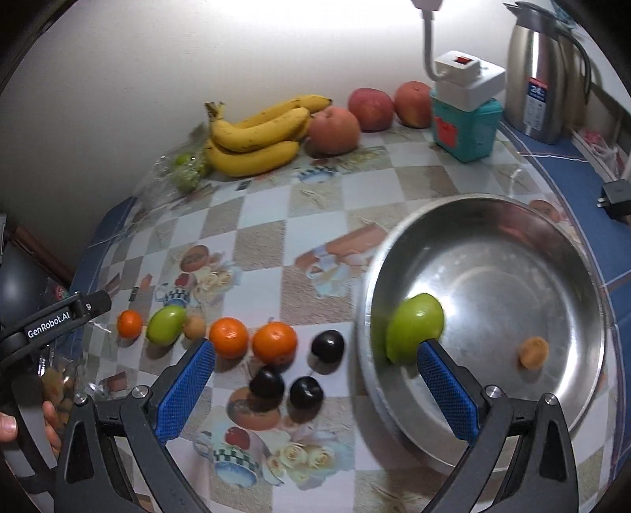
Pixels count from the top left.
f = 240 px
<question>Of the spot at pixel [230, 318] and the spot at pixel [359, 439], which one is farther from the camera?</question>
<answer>The spot at pixel [230, 318]</answer>
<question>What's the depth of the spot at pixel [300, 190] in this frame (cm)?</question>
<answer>29.0 centimetres</answer>
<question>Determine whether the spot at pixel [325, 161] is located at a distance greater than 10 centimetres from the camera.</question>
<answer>Yes</answer>
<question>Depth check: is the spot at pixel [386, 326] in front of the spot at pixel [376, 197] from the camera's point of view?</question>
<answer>Yes</answer>
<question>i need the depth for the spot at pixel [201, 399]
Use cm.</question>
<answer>19.2 centimetres</answer>
